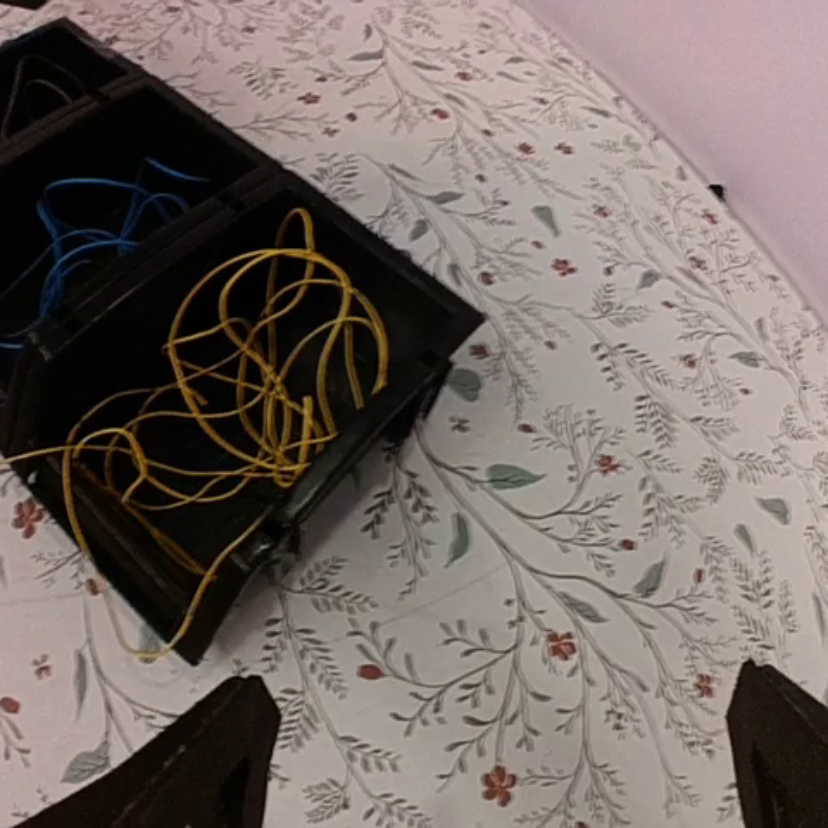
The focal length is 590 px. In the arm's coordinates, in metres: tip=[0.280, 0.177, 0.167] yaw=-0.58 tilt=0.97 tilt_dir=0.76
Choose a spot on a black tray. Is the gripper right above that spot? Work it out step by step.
Black tray: pixel (102, 352)
Where the gripper would land: (377, 701)
Offset right in the image: about -0.130 m
Offset up in the image: about 0.120 m
Image right, in the arm's axes = (cos(yaw), sin(yaw)) = (cos(-0.58), sin(-0.58)) = (0.836, -0.548)
Image up, in the arm's axes = (-sin(yaw), cos(yaw)) = (0.548, 0.836)
Move = offset right * image right + offset up * image up = -0.130 * (0.836, -0.548) + 0.120 * (0.548, 0.836) = (-0.043, 0.172) m
Target = tip + move = (0.280, 0.177) + (-0.043, 0.172) = (0.237, 0.349) m
Length of the move = sqrt((-0.043)^2 + 0.172^2) = 0.177 m
Lined up (within 0.02 m)? 0.177 >= 0.02, so no
